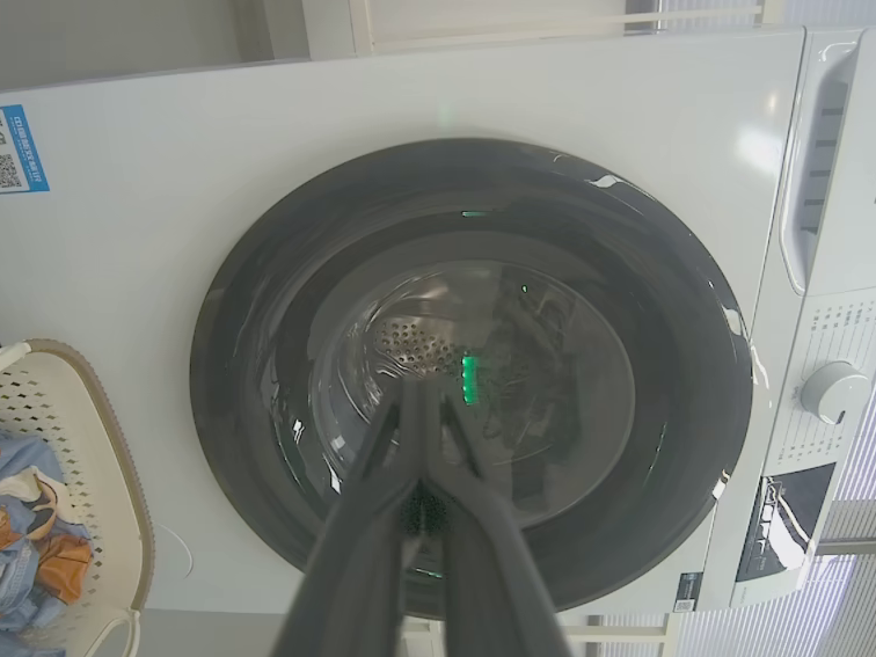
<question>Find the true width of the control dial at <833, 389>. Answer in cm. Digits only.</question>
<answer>5.1</answer>
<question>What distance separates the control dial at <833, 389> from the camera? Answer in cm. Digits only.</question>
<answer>46.1</answer>
